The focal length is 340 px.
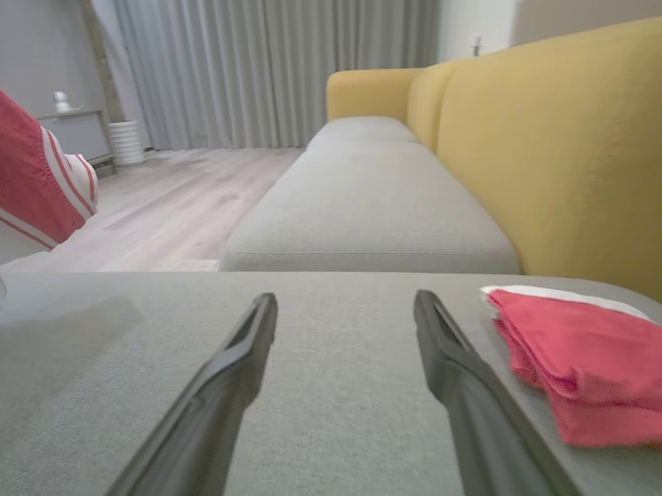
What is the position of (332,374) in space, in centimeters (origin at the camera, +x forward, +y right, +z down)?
(26.5, 0.1, 10.2)

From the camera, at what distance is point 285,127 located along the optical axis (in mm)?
3617

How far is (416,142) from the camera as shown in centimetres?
157.2

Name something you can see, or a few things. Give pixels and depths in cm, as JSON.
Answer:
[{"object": "yellow backrest", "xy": [588, 138], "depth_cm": 46.5}]

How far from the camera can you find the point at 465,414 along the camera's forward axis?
2.69 inches

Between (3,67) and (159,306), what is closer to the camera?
(159,306)

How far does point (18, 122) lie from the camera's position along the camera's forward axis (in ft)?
1.03

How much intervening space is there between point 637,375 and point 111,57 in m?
4.05

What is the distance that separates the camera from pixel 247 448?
21.1cm

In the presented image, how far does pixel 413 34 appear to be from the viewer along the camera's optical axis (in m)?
3.20

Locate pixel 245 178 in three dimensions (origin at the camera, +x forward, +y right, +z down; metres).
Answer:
(2.470, -0.608, -0.487)

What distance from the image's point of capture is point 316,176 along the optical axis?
3.074 feet

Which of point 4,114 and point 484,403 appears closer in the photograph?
point 484,403

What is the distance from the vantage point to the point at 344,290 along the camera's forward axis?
395mm

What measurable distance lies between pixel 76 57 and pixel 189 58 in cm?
99.0

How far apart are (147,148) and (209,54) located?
1233 millimetres

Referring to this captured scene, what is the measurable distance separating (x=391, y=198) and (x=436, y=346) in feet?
2.20
